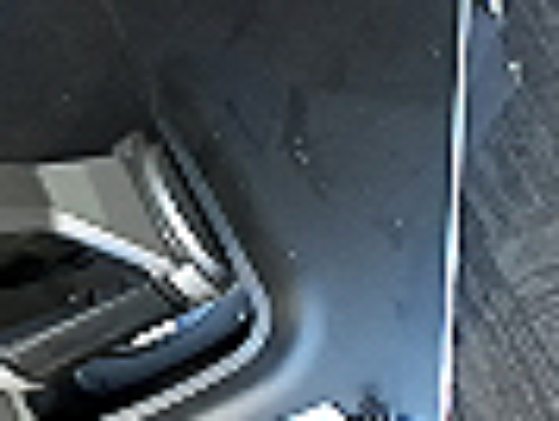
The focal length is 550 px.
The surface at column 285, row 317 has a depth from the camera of 385 millimetres.
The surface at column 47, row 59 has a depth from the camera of 480 millimetres.
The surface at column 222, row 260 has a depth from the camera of 372 millimetres.
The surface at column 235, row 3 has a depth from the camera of 423 millimetres.
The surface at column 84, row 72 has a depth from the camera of 466 millimetres.
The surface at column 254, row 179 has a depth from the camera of 403 millimetres.
